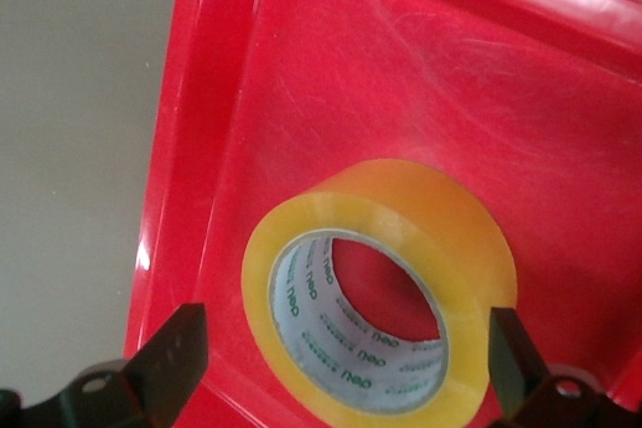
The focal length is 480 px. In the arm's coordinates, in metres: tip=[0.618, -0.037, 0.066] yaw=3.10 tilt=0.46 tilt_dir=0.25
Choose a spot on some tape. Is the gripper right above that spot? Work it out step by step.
Tape: at (393, 216)
Going straight down, the gripper lands at: (421, 239)
Error right in the image ≈ 0.007 m (as if seen from straight overhead; perspective puts the point's pixel left of the landing spot)
Error up in the image ≈ 0.031 m
Image right, in the arm's axes = (cos(yaw), sin(yaw)) = (cos(3.10), sin(3.10)) = (-0.999, 0.042)
Image up, in the arm's axes = (-sin(yaw), cos(yaw)) = (-0.042, -0.999)
Move = error right · image right + error up · image up = 0.007 · (-0.999, 0.042) + 0.031 · (-0.042, -0.999) = (-0.008, -0.031) m
New position = tip + move = (0.618, -0.037) + (-0.008, -0.031) = (0.610, -0.068) m
Length of the move = √((-0.008)² + (-0.031)²) = 0.032 m
Lined up (within 0.02 m)? 0.032 ≥ 0.02, so no
